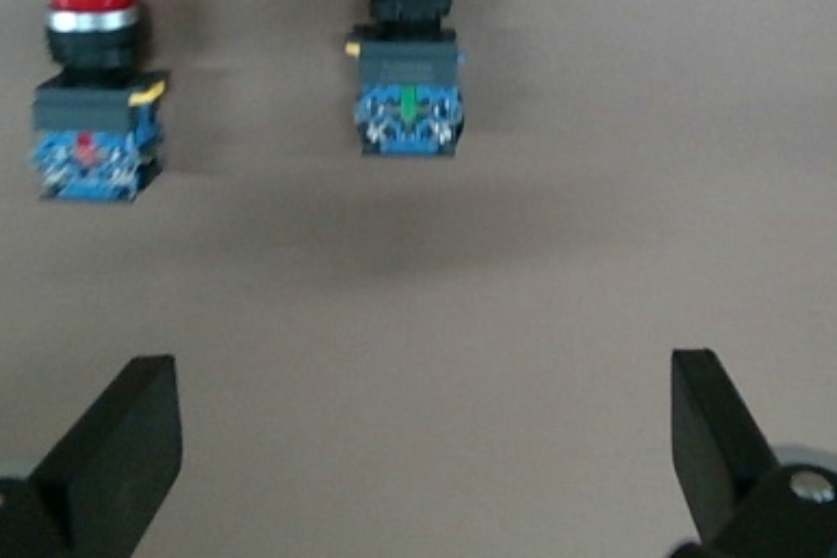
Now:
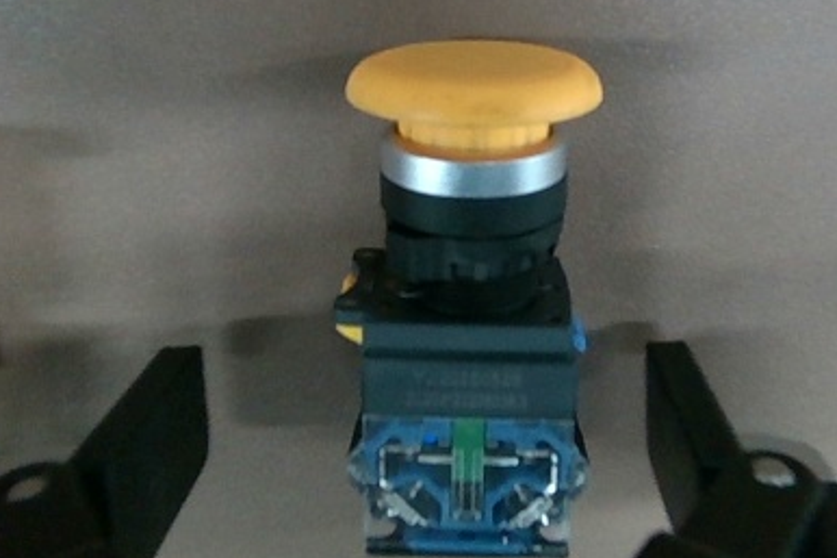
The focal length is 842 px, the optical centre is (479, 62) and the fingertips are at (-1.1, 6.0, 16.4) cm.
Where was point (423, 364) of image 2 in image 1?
[387, 60]
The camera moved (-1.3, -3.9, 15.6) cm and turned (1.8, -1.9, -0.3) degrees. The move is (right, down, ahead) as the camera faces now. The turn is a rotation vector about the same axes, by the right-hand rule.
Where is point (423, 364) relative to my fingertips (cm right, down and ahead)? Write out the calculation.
In image 1: (387, 60)
Lens distortion: small
Without the rotation = (387, 60) rotated by (-1.8, 1.9, 0.3) degrees = (415, 86)
Disparity in y = 86 - 364 = -278 px
Pixels from centre = 86 - 62 = 24 px
Depth = (focal length · move down - pixels from centre · move ahead) / disparity = (842 · (-3.9) - 24 · 15.6) / (-278) = (-3283.8 - 374.4) / (-278) = -3658.2 / (-278) = 13.2 cm
Right of the camera = (x - centre x) · depth / focal length = (423 - 479) · 13.2 / 842 = -0.9 cm
Down from the camera = (y - centre y) · depth / focal length = (364 - 62) · 13.2 / 842 = 4.7 cm
Offset = (right, down, depth) - fingertips = (-0.9, 4.7, 13.2) - (-1.1, 6.0, 16.4) = (0.2, -1.3, -3.2) cm
Between the fingers? maybe
